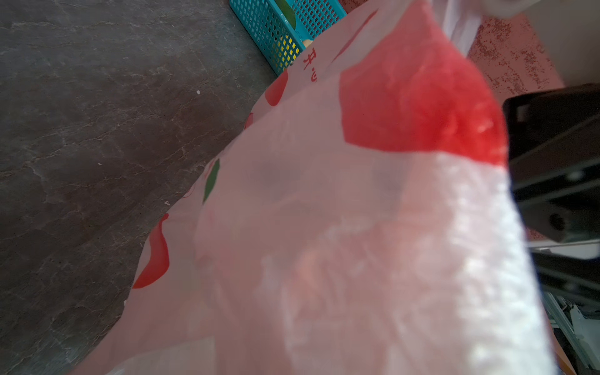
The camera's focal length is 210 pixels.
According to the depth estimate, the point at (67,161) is 23 centimetres from the camera.
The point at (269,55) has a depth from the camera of 44 centimetres.
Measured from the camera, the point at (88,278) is 20 centimetres away.
